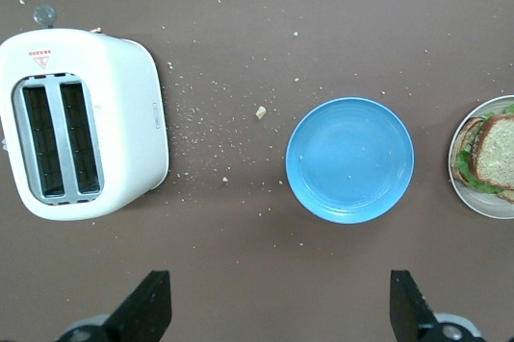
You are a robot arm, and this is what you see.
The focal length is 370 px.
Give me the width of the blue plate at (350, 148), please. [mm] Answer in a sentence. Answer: From the image, the width of the blue plate at (350, 148) is estimated at 197 mm.
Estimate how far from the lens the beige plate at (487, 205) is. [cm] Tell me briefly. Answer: The depth of the beige plate at (487, 205) is 59.9 cm.
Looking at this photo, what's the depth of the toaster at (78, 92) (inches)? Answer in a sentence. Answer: Looking through the camera, the toaster at (78, 92) is about 16.6 in away.
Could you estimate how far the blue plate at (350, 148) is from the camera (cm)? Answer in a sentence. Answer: The blue plate at (350, 148) lies at roughly 58.6 cm from the camera.
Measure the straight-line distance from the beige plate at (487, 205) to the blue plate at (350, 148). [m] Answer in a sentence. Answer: Taking depth into account, the beige plate at (487, 205) and the blue plate at (350, 148) are 0.242 m apart.
